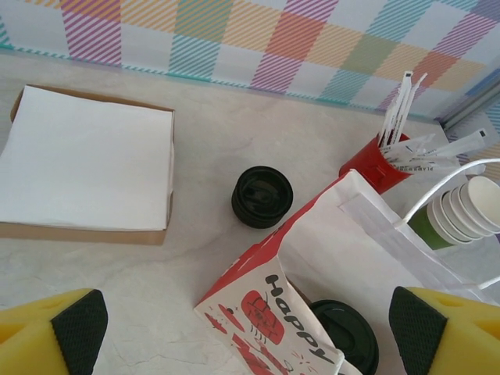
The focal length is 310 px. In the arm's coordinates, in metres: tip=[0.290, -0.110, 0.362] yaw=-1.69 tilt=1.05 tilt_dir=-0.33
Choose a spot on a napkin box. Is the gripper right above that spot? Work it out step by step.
Napkin box: at (86, 168)
Spot straight below the gripper: (150, 359)
Gap right in the image ≈ -0.117 m
Gap up in the image ≈ 0.215 m
Image right, in the arm's axes = (cos(yaw), sin(yaw)) = (cos(-1.69), sin(-1.69)) = (-0.119, -0.993)
Image up, in the arm's axes = (-sin(yaw), cos(yaw)) = (0.993, -0.119)
Move = gap right × image right + gap up × image up = -0.117 × (-0.119, -0.993) + 0.215 × (0.993, -0.119) = (0.227, 0.091) m
Target = tip + move = (0.290, -0.110) + (0.227, 0.091) = (0.517, -0.019) m
Distance to move = √(0.227² + 0.091²) = 0.245 m
Lined up (within 0.02 m)? 0.245 ≥ 0.02, so no
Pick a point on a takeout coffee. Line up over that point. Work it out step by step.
Takeout coffee: at (344, 335)
Spot straight below the gripper: (150, 359)
Gap right in the image ≈ 0.180 m
Gap up in the image ≈ 0.017 m
Image right, in the arm's axes = (cos(yaw), sin(yaw)) = (cos(-1.69), sin(-1.69)) = (-0.119, -0.993)
Image up, in the arm's axes = (-sin(yaw), cos(yaw)) = (0.993, -0.119)
Move = gap right × image right + gap up × image up = 0.180 × (-0.119, -0.993) + 0.017 × (0.993, -0.119) = (-0.005, -0.181) m
Target = tip + move = (0.290, -0.110) + (-0.005, -0.181) = (0.285, -0.291) m
Distance to move = √((-0.005)² + (-0.181)²) = 0.181 m
Lined up already (within 0.02 m)? 0.181 ≥ 0.02, so no
